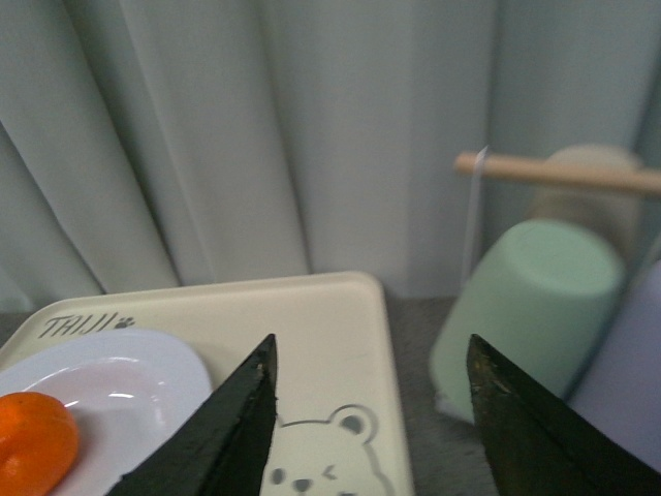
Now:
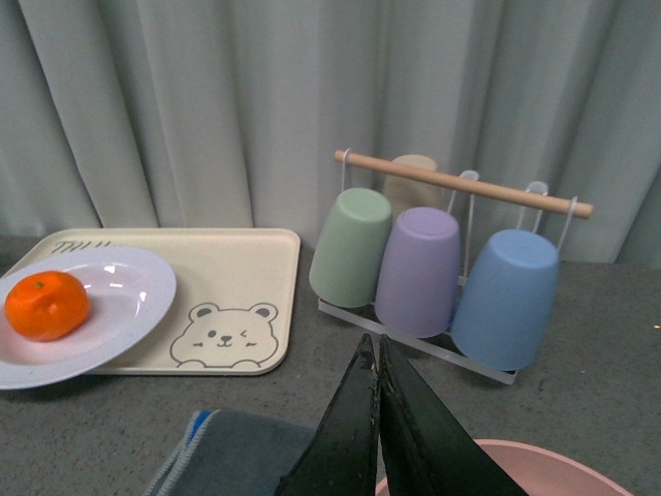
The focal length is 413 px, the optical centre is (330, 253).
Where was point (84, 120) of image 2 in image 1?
[52, 150]
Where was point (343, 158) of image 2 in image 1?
[474, 167]
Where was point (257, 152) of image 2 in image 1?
[310, 168]
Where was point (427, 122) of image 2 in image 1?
[580, 91]
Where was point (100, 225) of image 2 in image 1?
[102, 291]
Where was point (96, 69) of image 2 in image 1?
[58, 70]
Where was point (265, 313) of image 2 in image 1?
[357, 426]
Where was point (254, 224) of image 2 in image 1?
[311, 269]
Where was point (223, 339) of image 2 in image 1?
[298, 487]
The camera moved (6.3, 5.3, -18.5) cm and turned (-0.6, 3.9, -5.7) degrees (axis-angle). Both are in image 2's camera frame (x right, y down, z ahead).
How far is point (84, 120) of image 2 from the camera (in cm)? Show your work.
Match in image 1: (52, 150)
Lens distortion: small
With the camera's turn undone = (52, 150) rotated by (0.6, -3.9, 5.7) degrees = (21, 110)
Parallax in x = 21 − 84 = -63 px
Pixels from centre = 21 − 330 = -309 px
Depth = (focal length × move right − pixels from centre × move ahead) ÷ parallax = (413 × 6.3 − (-309) × (-18.5)) ÷ (-63) = (2601.9 − 5716.5) ÷ (-63) = -3114.6 ÷ (-63) = 49.4 cm
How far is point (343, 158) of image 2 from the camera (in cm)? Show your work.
Match in image 1: (474, 167)
Lens distortion: small
With the camera's turn undone = (474, 167) rotated by (0.6, -3.9, 5.7) degrees = (451, 177)
Parallax in x = 451 − 343 = 108 px
Pixels from centre = 451 − 330 = 121 px
Depth = (focal length × move right − pixels from centre × move ahead) ÷ parallax = (413 × 6.3 − 121 × (-18.5)) ÷ 108 = (2601.9 − (-2238.5)) ÷ 108 = 4840.4 ÷ 108 = 44.8 cm
